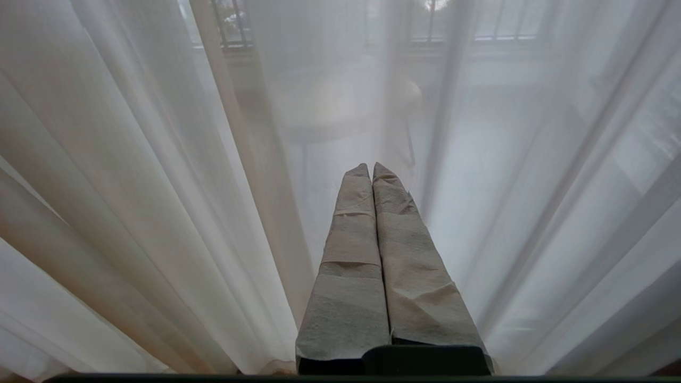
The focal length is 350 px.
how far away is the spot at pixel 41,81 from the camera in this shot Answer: The spot at pixel 41,81 sits about 35.5 cm away.
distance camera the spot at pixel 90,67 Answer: 36.7 cm.
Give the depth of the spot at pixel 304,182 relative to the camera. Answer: 47.3 cm.
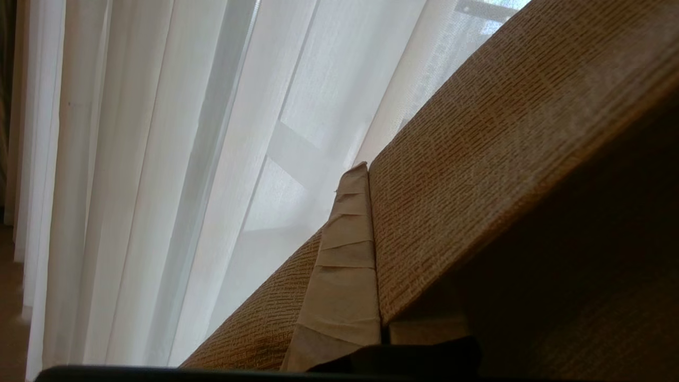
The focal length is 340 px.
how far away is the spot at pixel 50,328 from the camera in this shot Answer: The spot at pixel 50,328 sits about 81.2 cm away.
